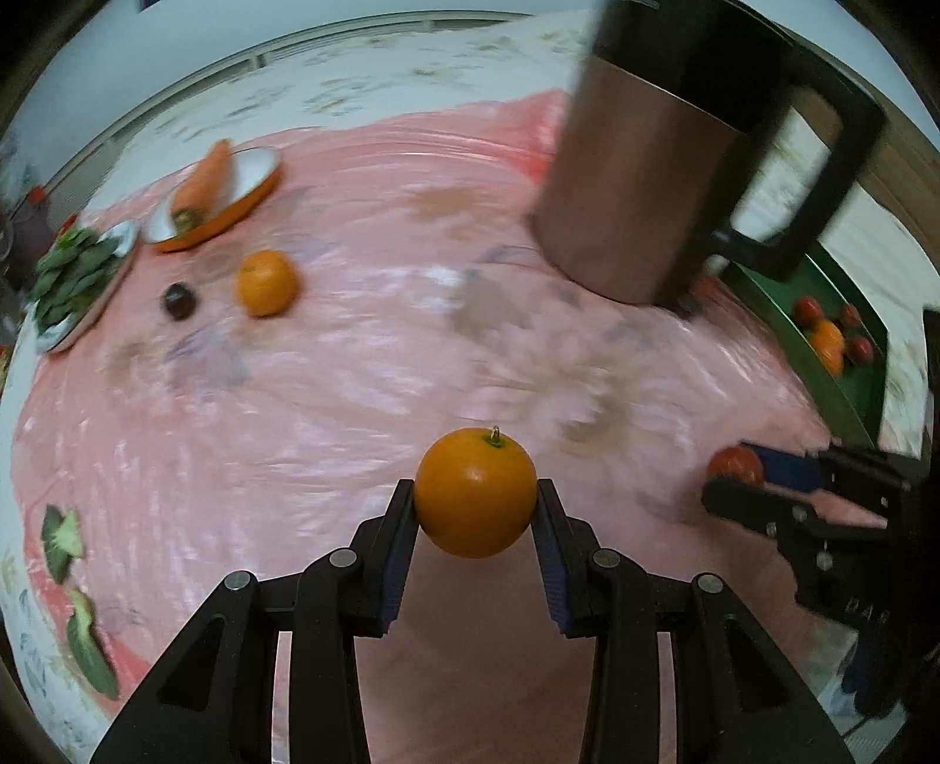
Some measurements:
Prompt: Should the camera swing right or left to bring the tall metal jug toward the centre of the view?
Response: Right

Prompt: Which way, left or right, should the view swing so the shot moves off the tall metal jug and onto the small dark fruit at x=178, y=301?
Response: Left

Prompt: Is it untrue that the small dark fruit at x=178, y=301 is not right of the orange at x=474, y=492?
Response: No

